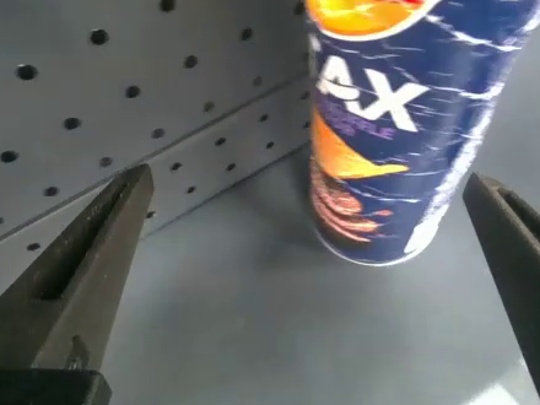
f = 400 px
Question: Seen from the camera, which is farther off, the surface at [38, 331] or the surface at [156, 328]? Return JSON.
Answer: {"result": "surface at [156, 328]"}

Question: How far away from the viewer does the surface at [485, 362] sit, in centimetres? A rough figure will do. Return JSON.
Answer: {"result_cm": 17}

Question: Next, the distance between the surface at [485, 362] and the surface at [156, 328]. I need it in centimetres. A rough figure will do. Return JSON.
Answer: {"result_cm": 15}

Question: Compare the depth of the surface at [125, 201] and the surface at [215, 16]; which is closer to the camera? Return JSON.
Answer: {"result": "surface at [125, 201]"}

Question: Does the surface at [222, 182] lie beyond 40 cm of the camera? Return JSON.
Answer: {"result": false}

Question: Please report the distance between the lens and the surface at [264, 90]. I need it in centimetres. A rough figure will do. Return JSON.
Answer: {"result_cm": 19}

